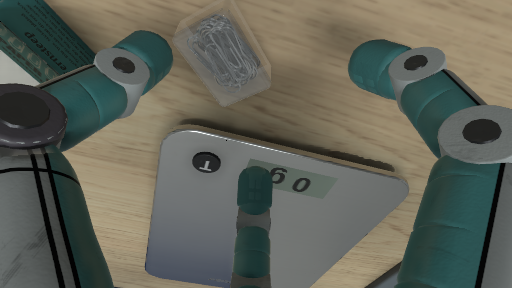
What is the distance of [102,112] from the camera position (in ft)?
0.246

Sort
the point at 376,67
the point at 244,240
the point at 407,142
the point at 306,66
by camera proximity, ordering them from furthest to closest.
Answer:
the point at 407,142
the point at 306,66
the point at 244,240
the point at 376,67

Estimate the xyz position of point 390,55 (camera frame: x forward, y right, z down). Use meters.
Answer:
(0.089, 0.037, -0.024)

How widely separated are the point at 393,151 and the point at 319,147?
0.050 m

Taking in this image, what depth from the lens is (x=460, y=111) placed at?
6.7 cm

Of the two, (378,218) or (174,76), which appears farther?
(378,218)

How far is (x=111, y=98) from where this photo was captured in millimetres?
77

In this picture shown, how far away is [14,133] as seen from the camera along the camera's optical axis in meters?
0.057

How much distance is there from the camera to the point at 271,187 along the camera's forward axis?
0.464ft

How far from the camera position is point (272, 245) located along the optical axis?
0.277 metres

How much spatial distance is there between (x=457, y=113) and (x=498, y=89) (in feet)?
0.487

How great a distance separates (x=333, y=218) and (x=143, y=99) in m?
0.159

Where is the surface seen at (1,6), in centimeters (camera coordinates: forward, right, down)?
(13.3, -10.5, -5.7)

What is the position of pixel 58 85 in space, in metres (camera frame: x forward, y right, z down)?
(0.069, -0.042, -0.013)

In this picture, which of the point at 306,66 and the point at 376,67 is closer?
the point at 376,67

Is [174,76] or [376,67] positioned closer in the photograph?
[376,67]

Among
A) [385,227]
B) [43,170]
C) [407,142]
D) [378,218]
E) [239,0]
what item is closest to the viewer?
[43,170]

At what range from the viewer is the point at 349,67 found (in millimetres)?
101

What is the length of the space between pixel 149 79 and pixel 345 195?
0.170 meters

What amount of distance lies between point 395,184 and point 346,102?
6.8 cm

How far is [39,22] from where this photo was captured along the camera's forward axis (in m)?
0.147

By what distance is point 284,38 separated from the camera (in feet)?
0.535

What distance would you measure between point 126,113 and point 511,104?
20.8 centimetres
